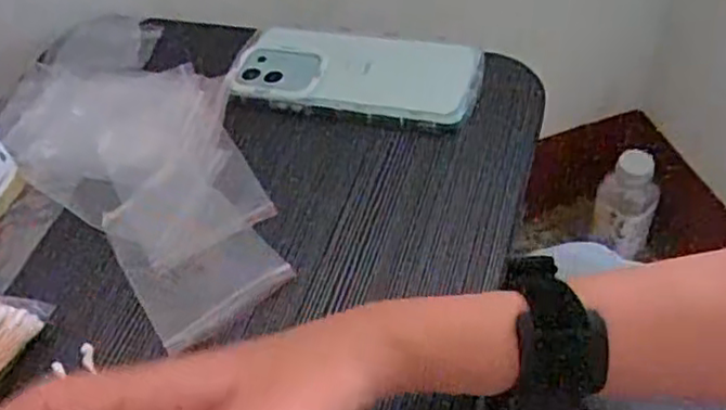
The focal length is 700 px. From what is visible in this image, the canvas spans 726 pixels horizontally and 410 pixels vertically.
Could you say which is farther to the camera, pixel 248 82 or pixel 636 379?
pixel 248 82

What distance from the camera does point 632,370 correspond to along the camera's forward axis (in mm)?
307

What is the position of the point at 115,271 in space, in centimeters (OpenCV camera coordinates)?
(-13.9, 3.7, 38.9)

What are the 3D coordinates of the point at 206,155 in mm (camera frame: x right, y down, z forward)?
(-98, -31, 431)

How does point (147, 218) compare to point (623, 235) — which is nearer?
point (147, 218)

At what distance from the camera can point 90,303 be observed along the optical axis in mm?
383

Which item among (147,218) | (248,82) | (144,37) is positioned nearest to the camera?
(147,218)

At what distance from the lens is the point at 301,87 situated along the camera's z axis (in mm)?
456

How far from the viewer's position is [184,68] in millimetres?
486

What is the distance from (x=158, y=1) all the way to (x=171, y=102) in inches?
8.23

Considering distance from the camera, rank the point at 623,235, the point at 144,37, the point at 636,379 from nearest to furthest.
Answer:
1. the point at 636,379
2. the point at 144,37
3. the point at 623,235

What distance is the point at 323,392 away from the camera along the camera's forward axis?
24.9 centimetres

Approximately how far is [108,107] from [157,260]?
13.7 centimetres

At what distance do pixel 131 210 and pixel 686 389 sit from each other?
12.14 inches

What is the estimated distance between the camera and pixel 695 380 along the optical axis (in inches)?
12.15

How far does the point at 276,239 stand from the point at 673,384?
213mm

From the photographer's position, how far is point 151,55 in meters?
0.500

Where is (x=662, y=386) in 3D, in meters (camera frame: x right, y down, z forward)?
(0.129, 0.078, 0.309)

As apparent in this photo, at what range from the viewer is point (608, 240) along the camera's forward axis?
0.848 m

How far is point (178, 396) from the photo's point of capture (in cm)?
23.6

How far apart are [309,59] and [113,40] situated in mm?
162

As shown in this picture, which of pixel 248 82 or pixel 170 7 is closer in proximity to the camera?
pixel 248 82

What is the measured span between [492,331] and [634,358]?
7.1 cm
